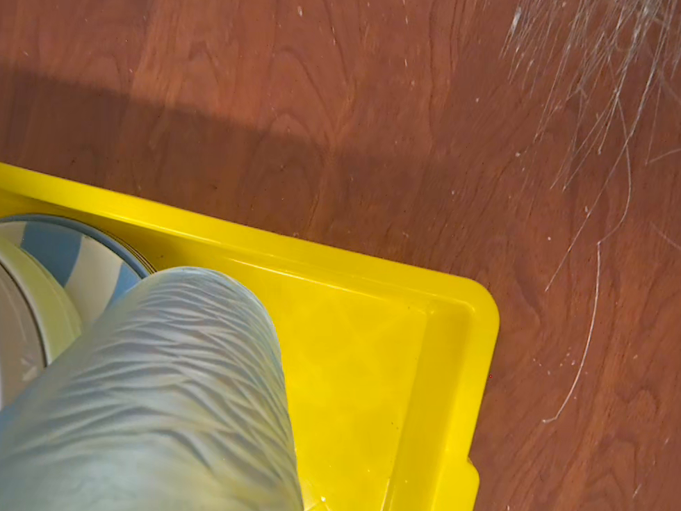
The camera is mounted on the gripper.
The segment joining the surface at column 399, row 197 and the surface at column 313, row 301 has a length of 87 millimeters.
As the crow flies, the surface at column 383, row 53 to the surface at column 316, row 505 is 288 millimeters.
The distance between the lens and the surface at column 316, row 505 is 299 millimeters.
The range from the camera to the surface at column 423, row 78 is 331 millimeters.
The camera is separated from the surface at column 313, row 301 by 312 millimeters.
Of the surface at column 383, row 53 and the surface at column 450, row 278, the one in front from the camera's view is the surface at column 450, row 278.
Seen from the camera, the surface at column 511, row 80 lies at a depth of 331 millimeters.
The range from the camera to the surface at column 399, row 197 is 324 millimeters.
